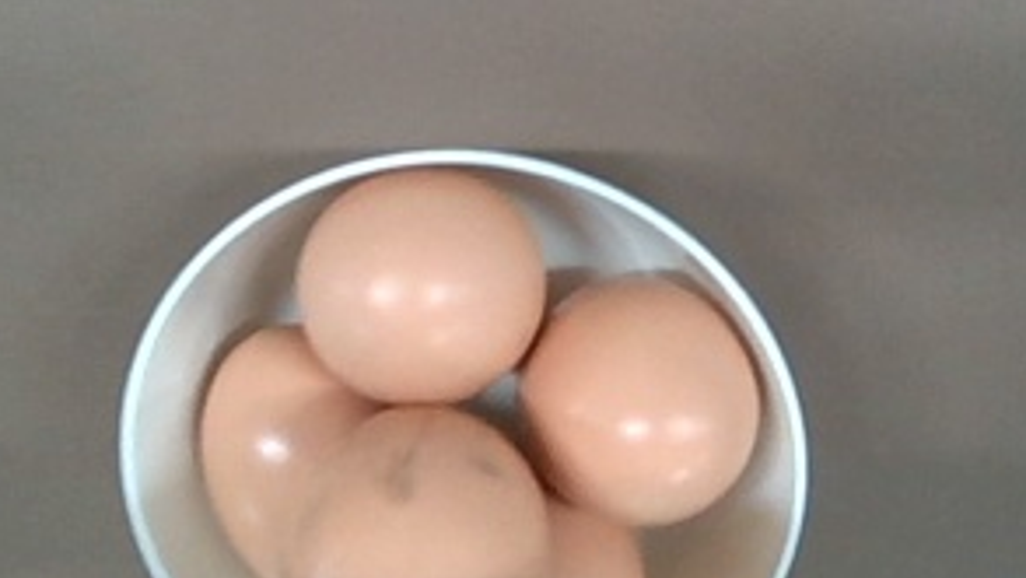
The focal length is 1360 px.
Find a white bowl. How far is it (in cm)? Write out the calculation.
Pixel: (723, 562)
Edge pixels: (120, 460), (803, 460)
Span in the image = 803 − 120 = 683 px
Real span ≈ 12.0 cm
Distance = focal length × real span ÷ span in the image = 1360 × 12.0 ÷ 683 = 23.9 cm
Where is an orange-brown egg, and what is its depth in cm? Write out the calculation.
Pixel: (639, 387)
Edge pixels: (603, 285), (679, 515)
Span in the image = √((679 − 603)² + (515 − 285)²) = 242 px
Real span ≈ 4.1 cm
Distance = focal length × real span ÷ span in the image = 1360 × 4.1 ÷ 242 = 23.0 cm
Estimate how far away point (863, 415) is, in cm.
27.5
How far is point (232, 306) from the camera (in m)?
0.251
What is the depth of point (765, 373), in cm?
23.3
